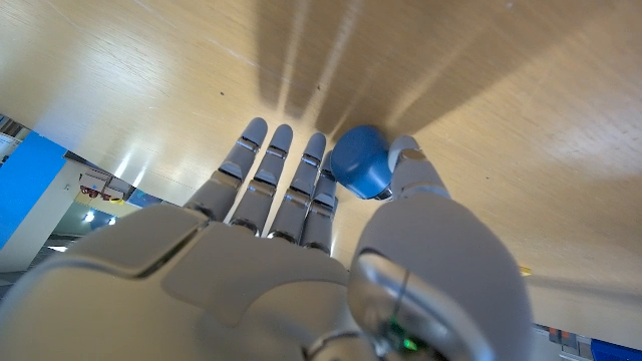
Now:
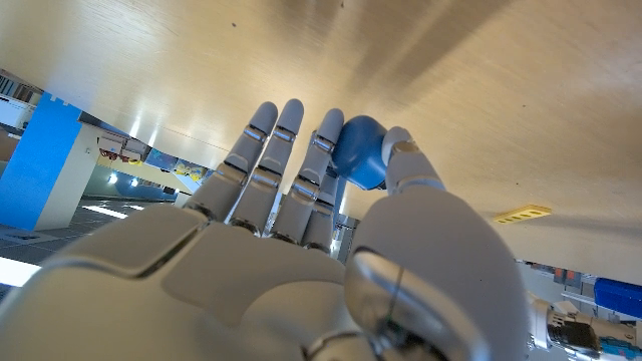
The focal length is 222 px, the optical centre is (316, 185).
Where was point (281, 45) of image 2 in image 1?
[265, 113]
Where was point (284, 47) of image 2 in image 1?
[268, 114]
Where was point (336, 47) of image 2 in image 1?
[315, 119]
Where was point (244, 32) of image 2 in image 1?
[231, 100]
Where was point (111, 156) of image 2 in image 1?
[92, 194]
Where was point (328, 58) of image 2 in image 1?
[308, 126]
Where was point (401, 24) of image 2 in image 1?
[371, 106]
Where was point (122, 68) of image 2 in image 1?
[114, 118]
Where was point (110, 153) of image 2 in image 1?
[91, 191]
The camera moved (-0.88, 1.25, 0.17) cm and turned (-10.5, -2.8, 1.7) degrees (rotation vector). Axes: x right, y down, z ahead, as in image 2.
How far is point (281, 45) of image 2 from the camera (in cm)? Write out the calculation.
Match in image 1: (265, 113)
Lens distortion: small, but non-square pixels can throw off triangulation
Estimated depth ≈ 17.3 cm
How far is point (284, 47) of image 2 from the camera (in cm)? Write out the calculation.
Match in image 1: (268, 114)
Lens distortion: small, but non-square pixels can throw off triangulation
Estimated depth ≈ 17.4 cm
